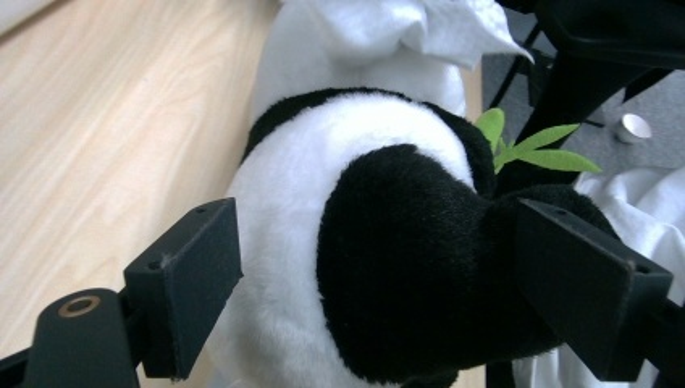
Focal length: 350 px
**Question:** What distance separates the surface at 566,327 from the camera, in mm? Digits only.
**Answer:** 73

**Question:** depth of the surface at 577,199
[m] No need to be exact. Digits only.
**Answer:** 0.09

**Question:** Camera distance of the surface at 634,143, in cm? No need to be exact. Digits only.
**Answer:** 127

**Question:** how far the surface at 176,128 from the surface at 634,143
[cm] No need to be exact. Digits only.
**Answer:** 157

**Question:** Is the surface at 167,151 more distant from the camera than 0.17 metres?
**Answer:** yes

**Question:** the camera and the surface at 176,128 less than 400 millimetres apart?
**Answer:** yes

